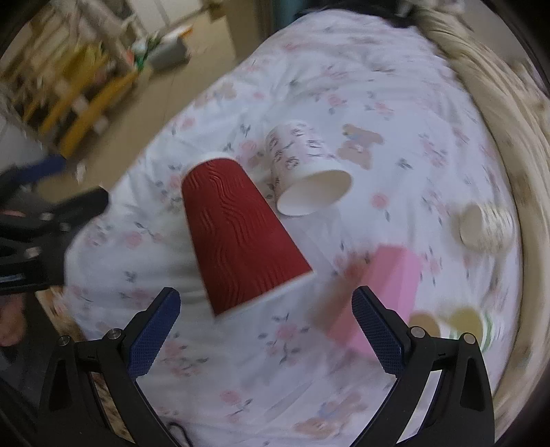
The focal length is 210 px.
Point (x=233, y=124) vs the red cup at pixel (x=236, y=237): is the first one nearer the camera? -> Nope.
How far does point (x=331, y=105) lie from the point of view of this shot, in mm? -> 231 mm.
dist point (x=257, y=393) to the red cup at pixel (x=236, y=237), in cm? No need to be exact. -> 17 cm.
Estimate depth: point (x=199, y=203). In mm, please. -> 154 mm.
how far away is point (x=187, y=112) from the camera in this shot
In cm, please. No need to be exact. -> 23 cm.
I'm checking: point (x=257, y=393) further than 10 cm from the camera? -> Yep.
